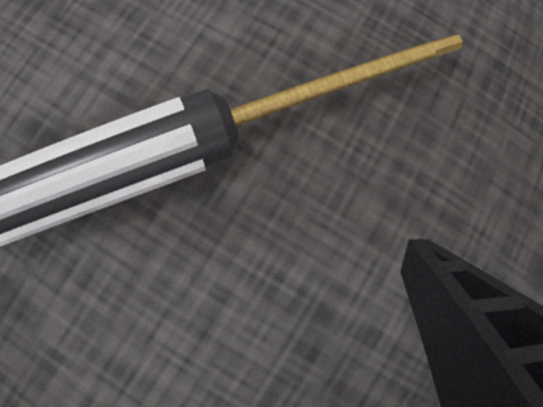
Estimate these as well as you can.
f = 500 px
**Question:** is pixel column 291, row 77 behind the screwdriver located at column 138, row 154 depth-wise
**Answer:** yep

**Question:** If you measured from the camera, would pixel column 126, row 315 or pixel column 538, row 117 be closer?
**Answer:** Pixel column 126, row 315 is closest.

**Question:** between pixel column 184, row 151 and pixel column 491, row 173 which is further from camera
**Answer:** The more distant is pixel column 491, row 173.

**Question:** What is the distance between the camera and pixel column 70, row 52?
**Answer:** About 0.129 m from the camera.

